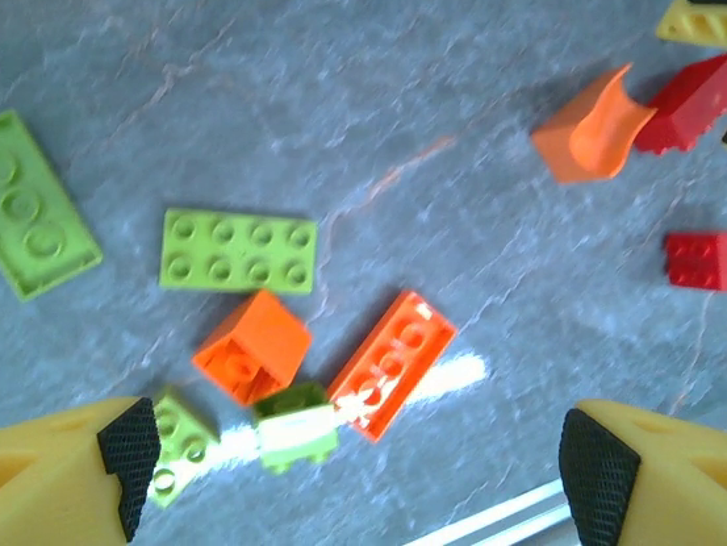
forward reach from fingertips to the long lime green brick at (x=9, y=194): 10.6 centimetres
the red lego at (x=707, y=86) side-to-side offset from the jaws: Right: 18.3 centimetres
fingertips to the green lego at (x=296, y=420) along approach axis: 8.1 centimetres
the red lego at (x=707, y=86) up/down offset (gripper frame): Up: 2.3 centimetres
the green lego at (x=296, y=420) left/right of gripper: Left
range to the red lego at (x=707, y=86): 27.0 centimetres
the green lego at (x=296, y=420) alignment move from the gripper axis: Left: 2.5 centimetres, down: 8.4 centimetres
